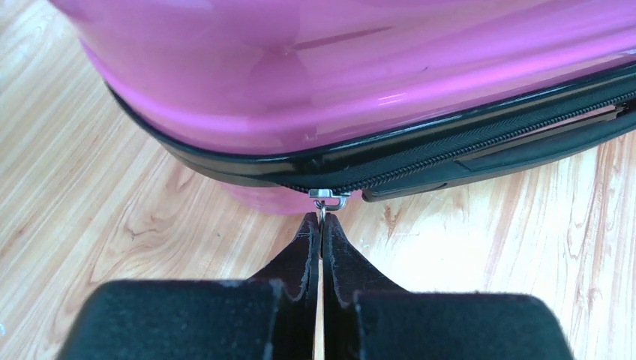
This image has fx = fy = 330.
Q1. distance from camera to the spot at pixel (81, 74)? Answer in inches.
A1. That's 11 inches.

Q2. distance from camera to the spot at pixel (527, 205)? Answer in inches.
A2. That's 9 inches.

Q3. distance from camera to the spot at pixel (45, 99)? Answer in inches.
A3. That's 10 inches.

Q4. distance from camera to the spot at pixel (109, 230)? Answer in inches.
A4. That's 9 inches.

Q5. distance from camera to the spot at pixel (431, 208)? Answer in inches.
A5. That's 9 inches.

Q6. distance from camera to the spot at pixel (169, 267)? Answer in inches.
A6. That's 9 inches.

